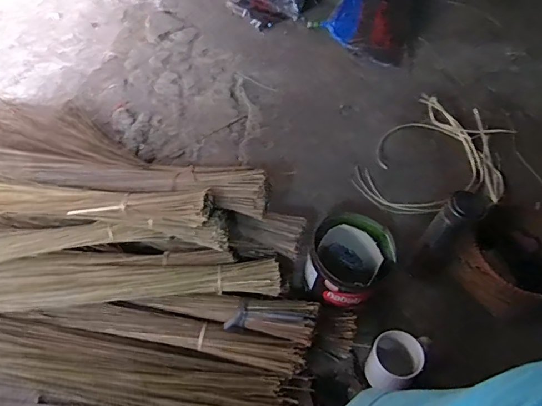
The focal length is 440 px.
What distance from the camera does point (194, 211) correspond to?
0.74 metres

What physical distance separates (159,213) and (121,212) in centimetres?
8.6

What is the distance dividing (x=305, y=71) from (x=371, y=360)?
0.90m

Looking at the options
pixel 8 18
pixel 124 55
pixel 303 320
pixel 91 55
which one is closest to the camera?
pixel 303 320

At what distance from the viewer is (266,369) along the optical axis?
2.465ft

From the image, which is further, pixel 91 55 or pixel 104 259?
pixel 91 55

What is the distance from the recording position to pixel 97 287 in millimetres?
800

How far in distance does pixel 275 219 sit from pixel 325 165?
0.34 m

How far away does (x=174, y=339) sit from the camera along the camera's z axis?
30.62 inches

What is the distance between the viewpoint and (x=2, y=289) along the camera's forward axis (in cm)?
78.3

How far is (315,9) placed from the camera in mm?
1610

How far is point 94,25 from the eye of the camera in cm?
190.7

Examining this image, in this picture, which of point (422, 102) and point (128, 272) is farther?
point (422, 102)

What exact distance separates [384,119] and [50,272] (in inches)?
36.62

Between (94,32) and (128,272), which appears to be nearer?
(128,272)

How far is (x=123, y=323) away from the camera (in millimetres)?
786

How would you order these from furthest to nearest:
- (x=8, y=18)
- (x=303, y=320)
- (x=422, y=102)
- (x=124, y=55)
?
(x=8, y=18) → (x=124, y=55) → (x=422, y=102) → (x=303, y=320)

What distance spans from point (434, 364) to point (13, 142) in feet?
3.43

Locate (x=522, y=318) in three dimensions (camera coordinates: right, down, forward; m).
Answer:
(0.473, 0.218, 0.849)

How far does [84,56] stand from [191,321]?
144.3 cm

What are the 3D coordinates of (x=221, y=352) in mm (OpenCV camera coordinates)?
(-88, 263, 767)

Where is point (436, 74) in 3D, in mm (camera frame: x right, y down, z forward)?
(491, -382, 1328)

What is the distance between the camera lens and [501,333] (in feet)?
2.79
